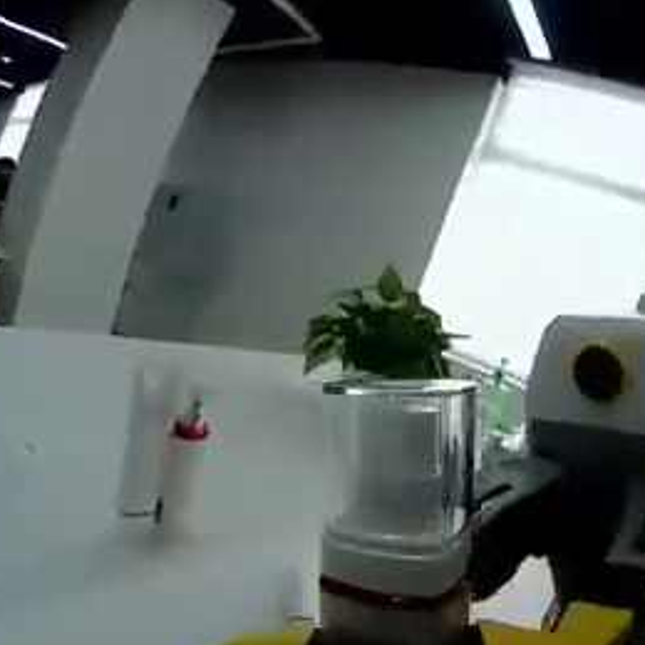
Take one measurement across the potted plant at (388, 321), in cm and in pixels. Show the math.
Actual span ~ 31.0 cm
Endpoints: (318, 315), (439, 327)
Span in the image = sqrt((439 - 318)**2 + (327 - 315)**2) = 122 px
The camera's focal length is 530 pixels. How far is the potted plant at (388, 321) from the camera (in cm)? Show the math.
Distance from the camera = focal length * actual span / span in the image = 530 * 31.0 / 122 = 134.7 cm
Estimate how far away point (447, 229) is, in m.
2.75
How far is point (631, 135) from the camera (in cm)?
235.6
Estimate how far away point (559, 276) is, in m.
2.52
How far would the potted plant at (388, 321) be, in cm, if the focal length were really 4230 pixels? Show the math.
Distance from the camera = focal length * actual span / span in the image = 4230 * 31.0 / 122 = 1074.8 cm
